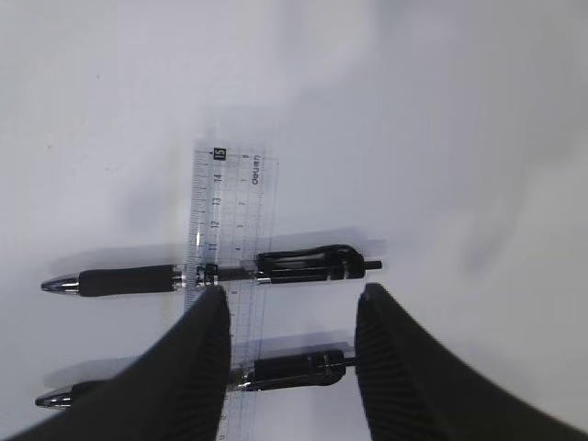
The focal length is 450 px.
Q: Describe the move, relative to the hand, that would put the fingertips at the black pen located at column 294, row 370.
A: 0.002m to the right; 0.085m down; 0.059m forward
